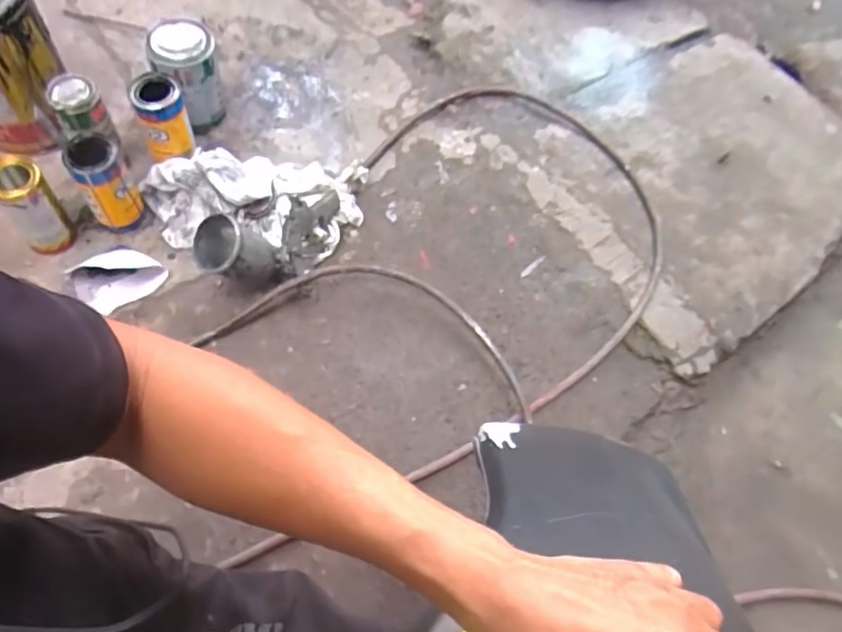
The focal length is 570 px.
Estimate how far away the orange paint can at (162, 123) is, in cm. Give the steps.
Edge pixels: (147, 72), (178, 157)
Actual span ≈ 14.0 cm
Span in the image = √((178 − 147)² + (157 − 72)²) = 90 px
Distance = focal length × actual span ÷ span in the image = 570 × 14.0 ÷ 90 = 88.7 cm
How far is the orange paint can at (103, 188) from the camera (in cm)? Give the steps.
Edge pixels: (80, 135), (128, 230)
Actual span ≈ 15.6 cm
Span in the image = √((128 − 80)² + (230 − 135)²) = 106 px
Distance = focal length × actual span ÷ span in the image = 570 × 15.6 ÷ 106 = 83.9 cm
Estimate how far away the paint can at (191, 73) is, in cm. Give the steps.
Edge pixels: (156, 23), (222, 120)
Actual span ≈ 18.9 cm
Span in the image = √((222 − 156)² + (120 − 23)²) = 117 px
Distance = focal length × actual span ÷ span in the image = 570 × 18.9 ÷ 117 = 92.1 cm
